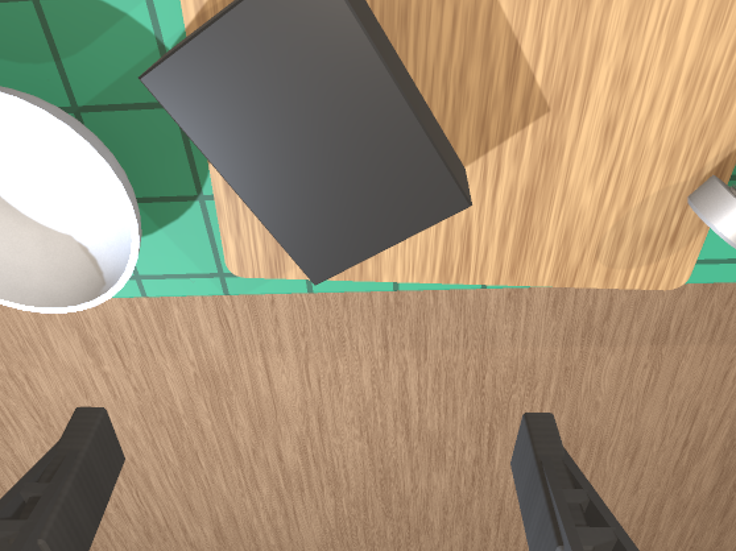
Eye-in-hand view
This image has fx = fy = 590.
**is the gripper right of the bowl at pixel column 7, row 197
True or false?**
True

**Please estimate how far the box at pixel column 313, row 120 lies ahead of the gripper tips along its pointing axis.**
113 millimetres

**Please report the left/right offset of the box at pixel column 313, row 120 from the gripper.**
Left 9 millimetres

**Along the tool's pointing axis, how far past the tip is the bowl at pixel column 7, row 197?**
146 millimetres

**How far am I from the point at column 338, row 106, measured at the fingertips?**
116 millimetres

